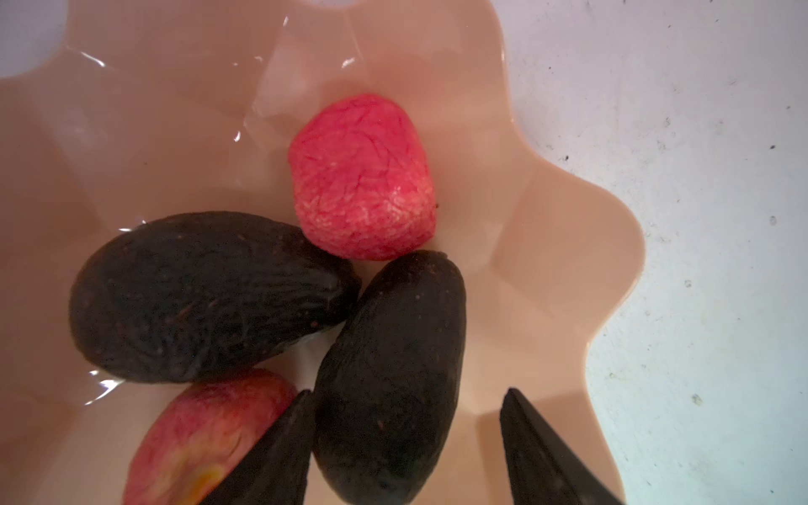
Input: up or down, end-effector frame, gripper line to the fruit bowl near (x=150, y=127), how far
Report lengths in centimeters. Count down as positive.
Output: -7.8
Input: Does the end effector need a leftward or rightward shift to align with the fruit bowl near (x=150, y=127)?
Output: left
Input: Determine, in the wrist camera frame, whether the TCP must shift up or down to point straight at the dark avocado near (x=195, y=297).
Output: up
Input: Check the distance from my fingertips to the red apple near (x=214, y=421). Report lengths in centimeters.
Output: 6.3
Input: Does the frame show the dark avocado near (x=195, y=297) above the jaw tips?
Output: yes
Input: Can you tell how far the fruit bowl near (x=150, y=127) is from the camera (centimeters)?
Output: 10.6
